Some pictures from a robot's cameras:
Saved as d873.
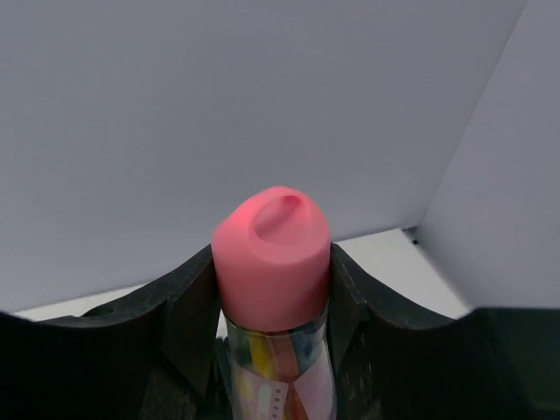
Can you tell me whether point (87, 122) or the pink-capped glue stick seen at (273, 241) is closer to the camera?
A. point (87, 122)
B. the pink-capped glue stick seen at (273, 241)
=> B. the pink-capped glue stick seen at (273, 241)
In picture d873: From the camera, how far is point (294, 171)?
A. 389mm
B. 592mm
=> A. 389mm
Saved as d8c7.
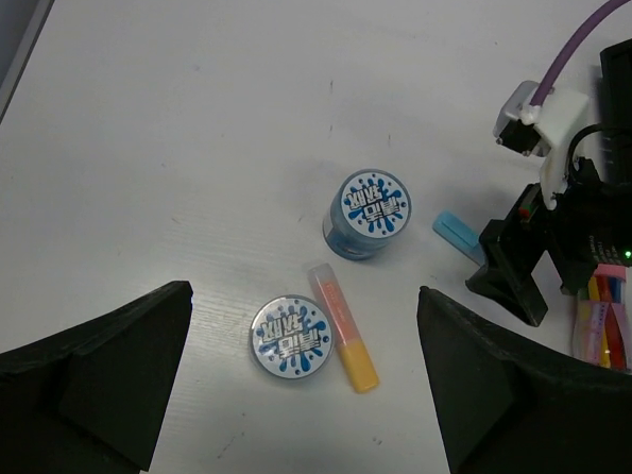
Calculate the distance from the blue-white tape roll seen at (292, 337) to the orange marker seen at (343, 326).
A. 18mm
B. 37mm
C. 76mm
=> C. 76mm
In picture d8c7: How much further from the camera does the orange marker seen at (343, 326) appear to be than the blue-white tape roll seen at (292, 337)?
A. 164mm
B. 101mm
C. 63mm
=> C. 63mm
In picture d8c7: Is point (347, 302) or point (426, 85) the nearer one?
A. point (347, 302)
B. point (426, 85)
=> A. point (347, 302)
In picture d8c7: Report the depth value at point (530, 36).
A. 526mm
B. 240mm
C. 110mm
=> A. 526mm
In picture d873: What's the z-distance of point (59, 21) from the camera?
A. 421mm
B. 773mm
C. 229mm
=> C. 229mm
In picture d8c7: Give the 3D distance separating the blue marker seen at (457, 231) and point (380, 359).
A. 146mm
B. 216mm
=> A. 146mm
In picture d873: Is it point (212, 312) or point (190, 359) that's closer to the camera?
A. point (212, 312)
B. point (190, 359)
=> B. point (190, 359)
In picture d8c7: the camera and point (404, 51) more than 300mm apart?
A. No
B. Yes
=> B. Yes
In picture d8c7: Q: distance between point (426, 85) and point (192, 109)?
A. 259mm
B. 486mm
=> A. 259mm
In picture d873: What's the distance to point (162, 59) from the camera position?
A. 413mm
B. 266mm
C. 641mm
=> B. 266mm
